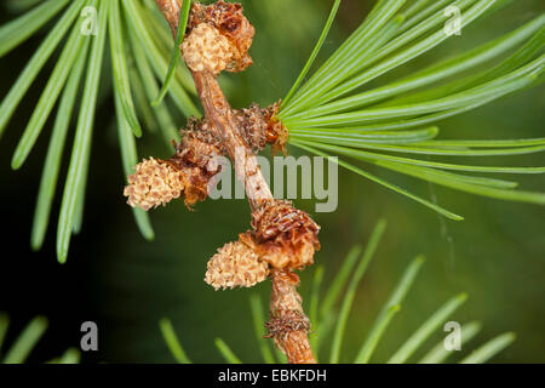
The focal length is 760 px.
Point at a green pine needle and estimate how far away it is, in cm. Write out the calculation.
Location: (57, 152)
Edges: (33, 249), (86, 40)
Size in pixels = √((86 − 33)² + (249 − 40)²) = 216 px
Real size ≈ 2.2 cm
Depth = focal length × real size / size in pixels = 760 × 2.2 / 216 = 7.7 cm
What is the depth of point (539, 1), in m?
0.10
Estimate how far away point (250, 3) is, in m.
0.09
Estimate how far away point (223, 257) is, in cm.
7.0
